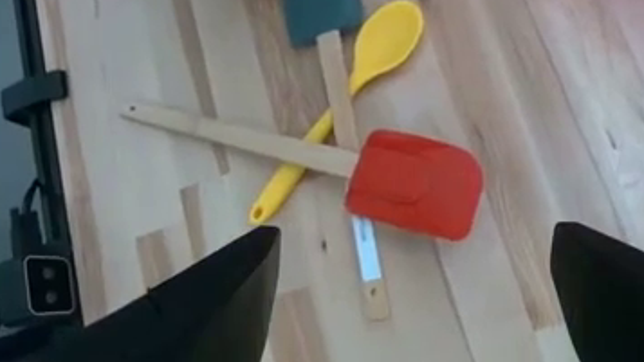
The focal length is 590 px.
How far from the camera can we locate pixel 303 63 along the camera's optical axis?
0.46 meters

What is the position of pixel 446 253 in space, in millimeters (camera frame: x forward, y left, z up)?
(408, -88, -50)

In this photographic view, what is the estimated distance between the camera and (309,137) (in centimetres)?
43.4

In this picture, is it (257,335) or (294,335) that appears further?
(294,335)

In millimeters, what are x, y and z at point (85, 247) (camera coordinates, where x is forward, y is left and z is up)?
(478, 186, -52)

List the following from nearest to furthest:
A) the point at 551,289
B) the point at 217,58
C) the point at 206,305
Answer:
1. the point at 206,305
2. the point at 551,289
3. the point at 217,58

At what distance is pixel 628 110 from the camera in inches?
15.42

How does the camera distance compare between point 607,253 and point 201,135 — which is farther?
point 201,135

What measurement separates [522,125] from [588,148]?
0.158 ft

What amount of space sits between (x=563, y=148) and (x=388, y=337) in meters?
0.18

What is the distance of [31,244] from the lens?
1.487ft

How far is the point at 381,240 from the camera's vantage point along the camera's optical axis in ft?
1.38

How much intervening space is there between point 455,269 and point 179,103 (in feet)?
0.83

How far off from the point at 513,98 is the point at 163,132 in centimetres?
27.6

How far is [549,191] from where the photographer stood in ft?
1.30

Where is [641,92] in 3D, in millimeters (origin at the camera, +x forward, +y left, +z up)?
(391, -224, 62)

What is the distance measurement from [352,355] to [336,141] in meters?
0.15

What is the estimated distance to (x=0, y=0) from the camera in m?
1.58

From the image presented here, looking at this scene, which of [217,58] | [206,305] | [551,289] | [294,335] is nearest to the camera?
[206,305]

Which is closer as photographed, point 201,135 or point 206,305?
point 206,305

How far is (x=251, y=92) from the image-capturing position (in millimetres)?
466

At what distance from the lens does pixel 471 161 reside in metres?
0.38

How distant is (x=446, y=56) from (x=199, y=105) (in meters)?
0.20
